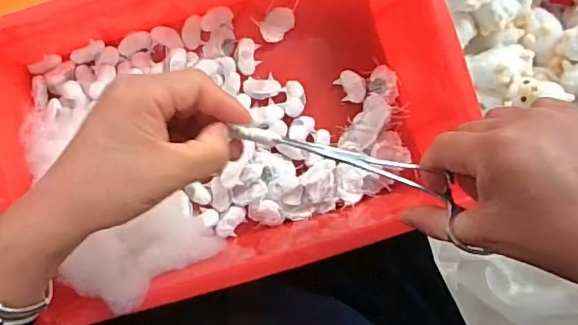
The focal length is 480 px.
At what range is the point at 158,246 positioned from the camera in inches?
14.79

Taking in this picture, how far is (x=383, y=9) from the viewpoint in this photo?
447mm

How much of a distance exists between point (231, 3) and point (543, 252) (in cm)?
31.2

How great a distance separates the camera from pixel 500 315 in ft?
2.683

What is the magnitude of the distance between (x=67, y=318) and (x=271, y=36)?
29.3cm

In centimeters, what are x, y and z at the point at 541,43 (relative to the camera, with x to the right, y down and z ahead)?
(42.7, -20.8, 89.7)

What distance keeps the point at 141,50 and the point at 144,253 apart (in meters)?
0.189

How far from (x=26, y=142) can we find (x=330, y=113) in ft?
0.884

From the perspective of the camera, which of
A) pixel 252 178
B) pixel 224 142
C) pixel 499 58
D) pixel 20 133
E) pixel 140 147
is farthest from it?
pixel 499 58

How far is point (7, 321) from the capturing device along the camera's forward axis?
10.22 inches

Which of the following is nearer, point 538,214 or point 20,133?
point 538,214

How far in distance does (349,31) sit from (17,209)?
1.099ft

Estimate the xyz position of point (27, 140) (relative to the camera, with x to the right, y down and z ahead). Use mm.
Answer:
(-216, -17, 366)

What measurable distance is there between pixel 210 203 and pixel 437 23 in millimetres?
239

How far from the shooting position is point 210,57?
0.432 m

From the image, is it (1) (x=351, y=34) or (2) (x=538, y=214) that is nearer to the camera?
(2) (x=538, y=214)

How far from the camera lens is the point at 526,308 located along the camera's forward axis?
794mm

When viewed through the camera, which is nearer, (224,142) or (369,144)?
(224,142)

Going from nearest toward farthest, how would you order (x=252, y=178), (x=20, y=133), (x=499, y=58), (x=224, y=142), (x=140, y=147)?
1. (x=140, y=147)
2. (x=224, y=142)
3. (x=20, y=133)
4. (x=252, y=178)
5. (x=499, y=58)

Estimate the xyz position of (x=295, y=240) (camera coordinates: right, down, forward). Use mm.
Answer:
(3, 68, 438)

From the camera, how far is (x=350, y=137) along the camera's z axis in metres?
0.448

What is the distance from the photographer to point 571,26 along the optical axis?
92.3cm

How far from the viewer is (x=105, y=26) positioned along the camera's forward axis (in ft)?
1.347
